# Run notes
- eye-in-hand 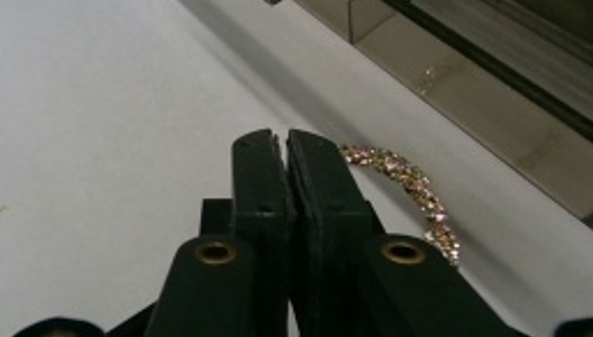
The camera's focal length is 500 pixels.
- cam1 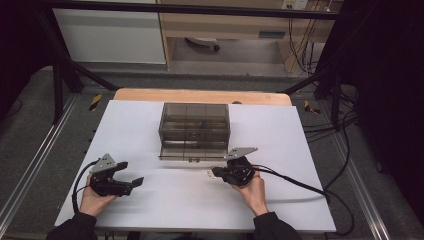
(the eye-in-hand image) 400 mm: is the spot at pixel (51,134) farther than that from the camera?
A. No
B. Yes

A

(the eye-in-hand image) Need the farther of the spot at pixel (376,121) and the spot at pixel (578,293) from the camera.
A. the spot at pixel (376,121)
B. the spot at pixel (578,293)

A

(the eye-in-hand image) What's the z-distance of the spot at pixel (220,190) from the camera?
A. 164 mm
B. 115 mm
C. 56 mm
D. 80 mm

A

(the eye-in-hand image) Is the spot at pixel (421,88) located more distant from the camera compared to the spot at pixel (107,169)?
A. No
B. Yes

A

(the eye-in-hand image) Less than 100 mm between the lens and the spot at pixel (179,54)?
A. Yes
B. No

B

